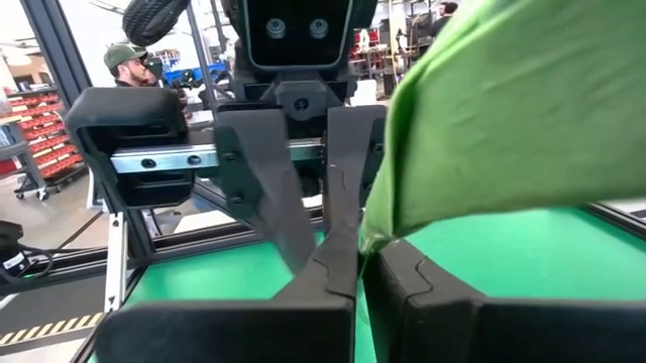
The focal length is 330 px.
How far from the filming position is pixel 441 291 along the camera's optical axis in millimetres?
60

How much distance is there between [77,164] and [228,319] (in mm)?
4971

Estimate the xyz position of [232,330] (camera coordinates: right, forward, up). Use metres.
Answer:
(-0.009, 0.034, -0.016)

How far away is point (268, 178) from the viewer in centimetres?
13.4

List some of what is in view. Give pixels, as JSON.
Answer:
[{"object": "cap", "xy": [118, 55]}]

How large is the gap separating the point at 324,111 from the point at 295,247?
0.223 ft

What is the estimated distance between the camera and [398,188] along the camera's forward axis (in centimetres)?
6.6

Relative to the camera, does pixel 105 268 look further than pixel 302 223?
Yes

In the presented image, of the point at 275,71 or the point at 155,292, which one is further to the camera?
the point at 155,292

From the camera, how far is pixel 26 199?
374.6 cm

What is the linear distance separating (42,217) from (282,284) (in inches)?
148.63

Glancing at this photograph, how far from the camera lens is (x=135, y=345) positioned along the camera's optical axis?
3.4 cm

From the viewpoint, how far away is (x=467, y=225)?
541 mm

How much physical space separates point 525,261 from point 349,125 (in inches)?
16.30

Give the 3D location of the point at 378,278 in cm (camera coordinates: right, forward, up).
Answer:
(1.3, 7.7, -2.4)

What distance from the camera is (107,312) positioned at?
0.476 m

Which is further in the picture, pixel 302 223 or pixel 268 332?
pixel 302 223

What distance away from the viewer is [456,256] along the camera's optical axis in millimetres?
469
